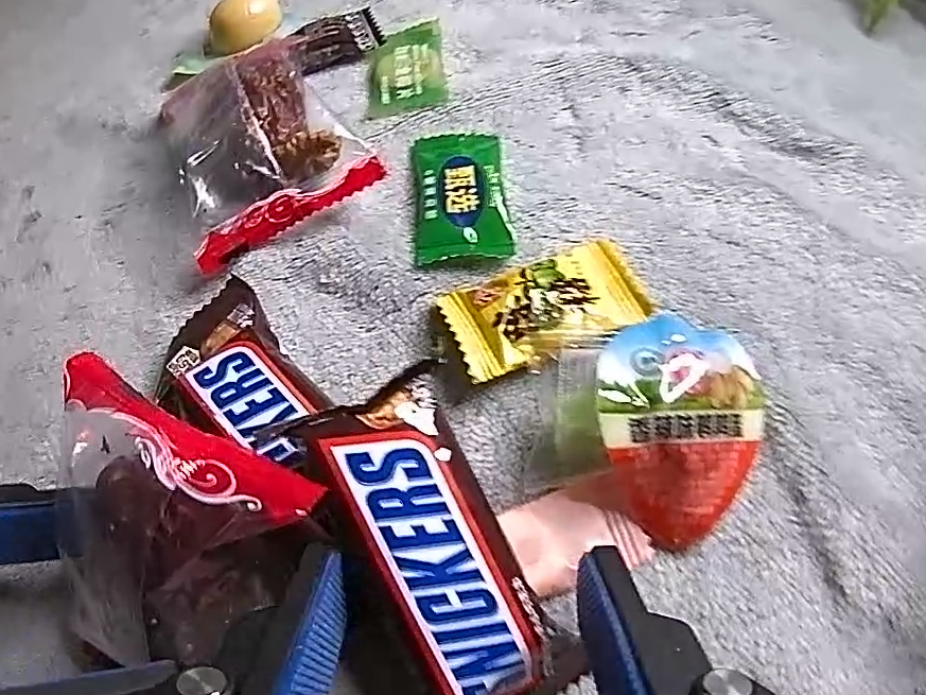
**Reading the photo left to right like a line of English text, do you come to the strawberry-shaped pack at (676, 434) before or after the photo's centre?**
after

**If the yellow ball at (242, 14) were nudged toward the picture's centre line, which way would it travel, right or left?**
right

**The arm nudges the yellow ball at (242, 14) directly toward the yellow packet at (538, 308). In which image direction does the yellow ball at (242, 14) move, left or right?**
right

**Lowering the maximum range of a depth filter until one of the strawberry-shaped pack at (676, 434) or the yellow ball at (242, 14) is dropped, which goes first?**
the yellow ball

